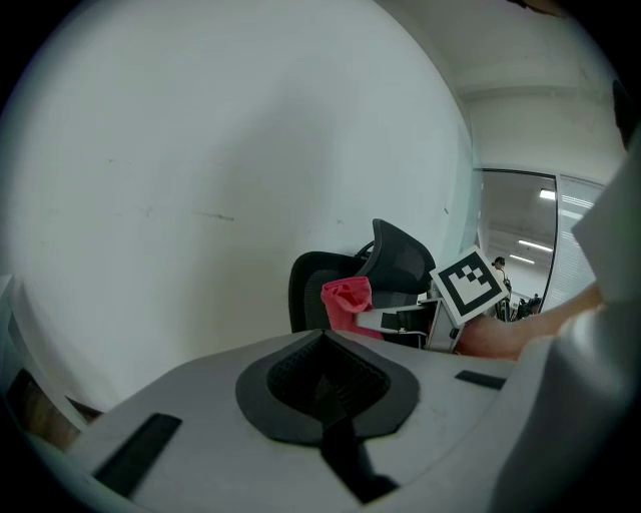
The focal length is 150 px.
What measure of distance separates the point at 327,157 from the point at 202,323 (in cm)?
48.8

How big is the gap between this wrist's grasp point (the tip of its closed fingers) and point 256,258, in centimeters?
25.2

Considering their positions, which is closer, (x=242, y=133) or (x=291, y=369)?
(x=291, y=369)

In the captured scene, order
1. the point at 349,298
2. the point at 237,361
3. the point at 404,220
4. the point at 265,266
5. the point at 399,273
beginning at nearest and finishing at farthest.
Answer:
the point at 237,361, the point at 349,298, the point at 265,266, the point at 399,273, the point at 404,220

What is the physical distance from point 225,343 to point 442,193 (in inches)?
45.38

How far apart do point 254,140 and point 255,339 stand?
457mm

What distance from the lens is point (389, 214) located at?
1.606 feet

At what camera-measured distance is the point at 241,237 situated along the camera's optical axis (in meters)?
0.285

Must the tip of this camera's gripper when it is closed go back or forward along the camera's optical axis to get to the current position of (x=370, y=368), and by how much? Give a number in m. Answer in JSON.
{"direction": "back", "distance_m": 0.048}

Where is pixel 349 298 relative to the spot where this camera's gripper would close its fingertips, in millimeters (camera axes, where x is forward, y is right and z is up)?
(108, 32, -9)

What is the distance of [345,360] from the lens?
0.257ft

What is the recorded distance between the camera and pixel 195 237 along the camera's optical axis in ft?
0.786

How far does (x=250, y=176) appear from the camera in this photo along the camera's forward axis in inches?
10.52

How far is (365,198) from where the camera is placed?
423 millimetres

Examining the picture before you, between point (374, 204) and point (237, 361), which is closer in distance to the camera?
point (237, 361)

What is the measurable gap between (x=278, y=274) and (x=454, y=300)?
32.0cm

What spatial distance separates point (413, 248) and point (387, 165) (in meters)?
0.291

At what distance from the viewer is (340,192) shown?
0.378m

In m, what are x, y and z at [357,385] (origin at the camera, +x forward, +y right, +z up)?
(0.068, 0.020, -0.072)

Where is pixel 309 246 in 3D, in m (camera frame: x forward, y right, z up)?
(0.368, -0.030, 0.023)

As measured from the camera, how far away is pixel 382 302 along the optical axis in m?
0.412

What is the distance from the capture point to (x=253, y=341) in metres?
0.335

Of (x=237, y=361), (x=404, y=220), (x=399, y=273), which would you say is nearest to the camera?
(x=237, y=361)

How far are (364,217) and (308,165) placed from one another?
0.709 ft

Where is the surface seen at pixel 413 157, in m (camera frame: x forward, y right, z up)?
(0.504, 0.376, 0.408)

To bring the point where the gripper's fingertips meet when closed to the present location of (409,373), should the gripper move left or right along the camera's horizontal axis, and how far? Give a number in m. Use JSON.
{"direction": "right", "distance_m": 0.031}

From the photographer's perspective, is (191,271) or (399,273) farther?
(399,273)
